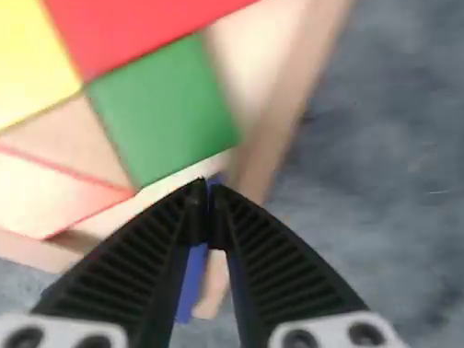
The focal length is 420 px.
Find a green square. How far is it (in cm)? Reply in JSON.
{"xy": [160, 106], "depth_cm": 12.7}
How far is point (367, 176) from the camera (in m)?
0.142
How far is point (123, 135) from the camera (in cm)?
12.8
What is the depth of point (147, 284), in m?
0.088
